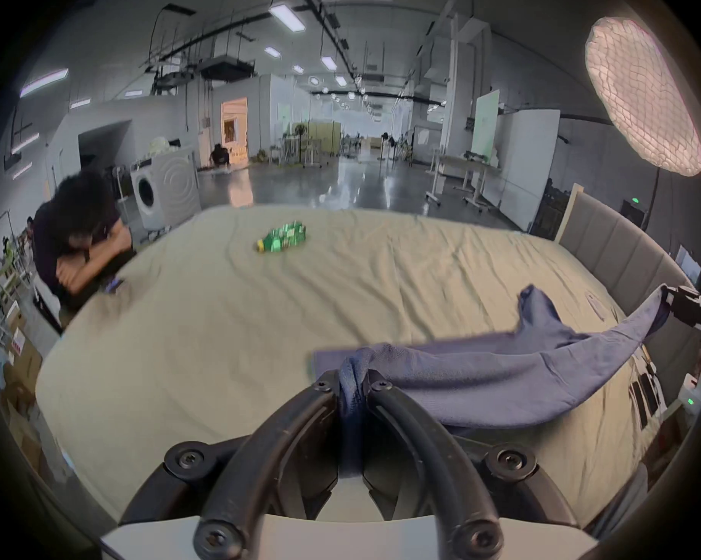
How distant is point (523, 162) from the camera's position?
2.138 m

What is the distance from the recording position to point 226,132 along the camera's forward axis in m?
5.210

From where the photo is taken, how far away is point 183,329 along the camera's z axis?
0.339 meters

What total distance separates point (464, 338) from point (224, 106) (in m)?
8.277

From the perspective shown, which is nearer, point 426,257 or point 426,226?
point 426,257

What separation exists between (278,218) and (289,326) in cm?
56.5

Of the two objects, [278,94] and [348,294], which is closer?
[348,294]

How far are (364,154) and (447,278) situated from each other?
6.450 metres

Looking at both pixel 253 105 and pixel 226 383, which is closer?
pixel 226 383

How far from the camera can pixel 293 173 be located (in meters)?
4.282

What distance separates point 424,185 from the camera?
3.863m

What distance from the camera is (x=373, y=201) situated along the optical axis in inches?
108.56

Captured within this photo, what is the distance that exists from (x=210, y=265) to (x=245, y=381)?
1.261 ft

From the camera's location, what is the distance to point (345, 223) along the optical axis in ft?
2.577

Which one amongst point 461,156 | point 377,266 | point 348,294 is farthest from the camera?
point 461,156

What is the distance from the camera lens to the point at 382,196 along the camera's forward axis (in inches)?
118.23

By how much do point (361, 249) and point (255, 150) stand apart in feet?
22.696

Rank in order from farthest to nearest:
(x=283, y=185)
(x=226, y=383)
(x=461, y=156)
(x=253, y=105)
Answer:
(x=253, y=105), (x=283, y=185), (x=461, y=156), (x=226, y=383)

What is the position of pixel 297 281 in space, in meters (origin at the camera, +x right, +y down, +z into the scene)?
(-0.120, 0.004, 0.487)

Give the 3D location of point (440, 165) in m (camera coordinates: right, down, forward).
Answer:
(1.258, -1.600, 2.610)

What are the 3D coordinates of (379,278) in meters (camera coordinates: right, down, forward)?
(0.069, -0.005, 0.517)

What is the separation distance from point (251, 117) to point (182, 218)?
5.358 metres

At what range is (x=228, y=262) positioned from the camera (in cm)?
53.4
